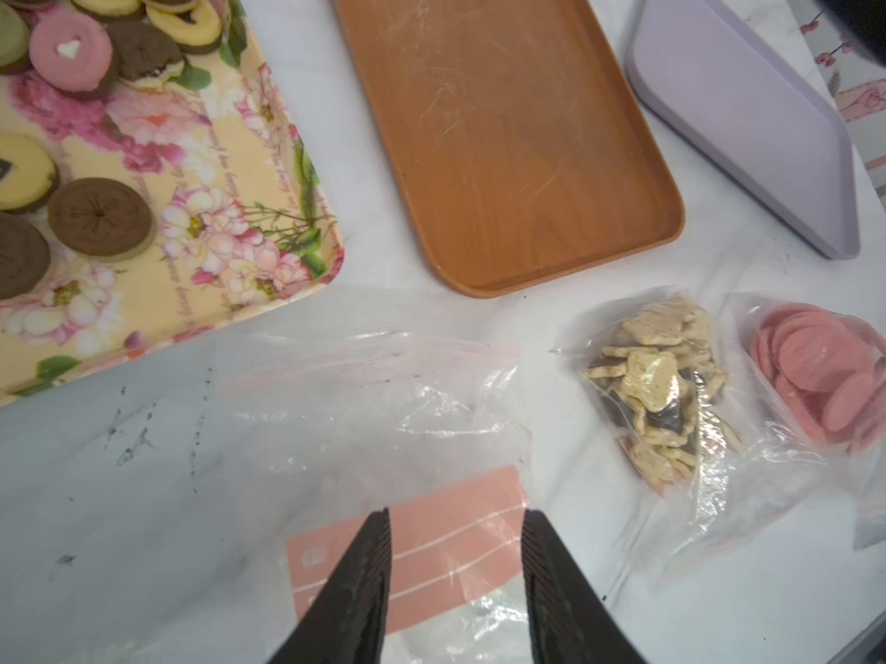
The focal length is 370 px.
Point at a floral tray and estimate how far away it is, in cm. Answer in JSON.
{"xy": [200, 144], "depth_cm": 17.7}
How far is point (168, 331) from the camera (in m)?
0.152
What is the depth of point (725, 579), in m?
0.223
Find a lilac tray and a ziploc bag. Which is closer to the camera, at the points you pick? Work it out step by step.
Lilac tray: at (706, 72), depth ≈ 37.5 cm
Ziploc bag: at (370, 423), depth ≈ 17.3 cm
Comparison: 17.3 < 37.5
Answer: ziploc bag
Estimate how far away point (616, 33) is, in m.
0.341
